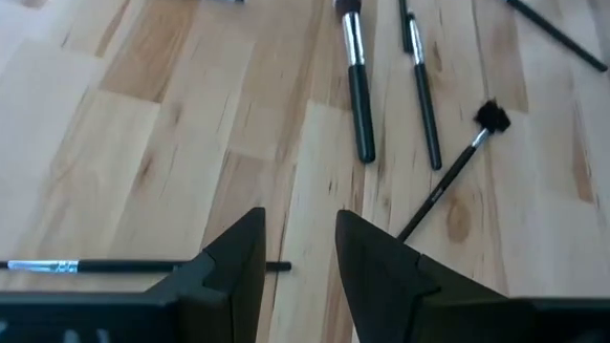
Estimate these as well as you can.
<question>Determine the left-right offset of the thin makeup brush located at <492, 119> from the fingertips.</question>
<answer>right: 14.9 centimeters</answer>
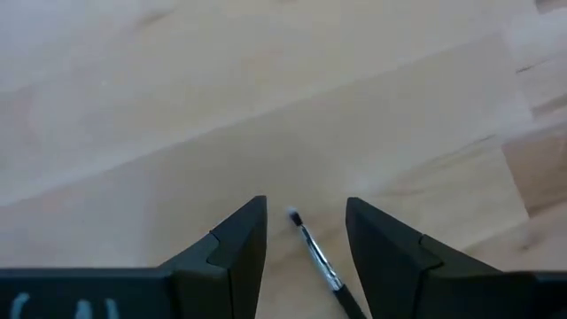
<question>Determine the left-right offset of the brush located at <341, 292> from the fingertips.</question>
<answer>right: 1.5 centimeters</answer>
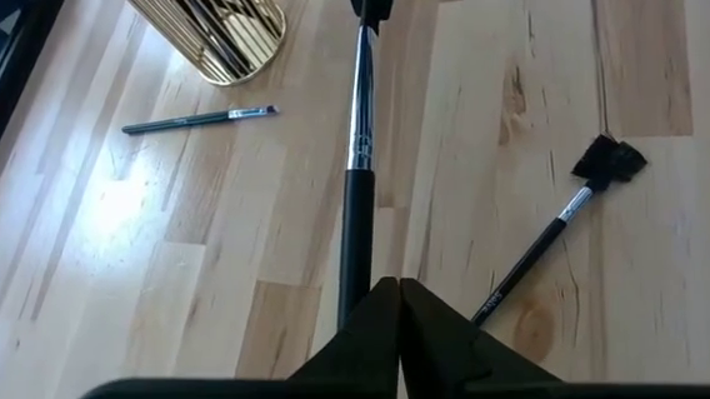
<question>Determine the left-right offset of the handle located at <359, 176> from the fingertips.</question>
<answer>left: 1.2 centimeters</answer>
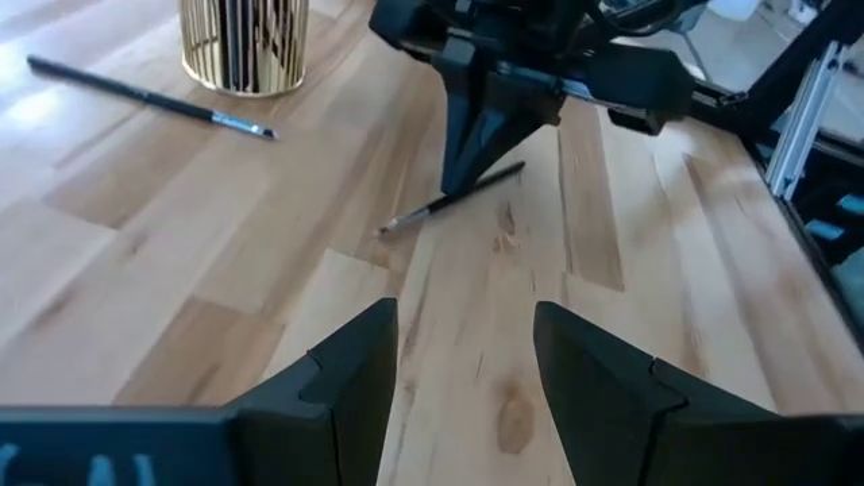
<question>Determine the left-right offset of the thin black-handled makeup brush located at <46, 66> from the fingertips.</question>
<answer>left: 23.6 centimeters</answer>
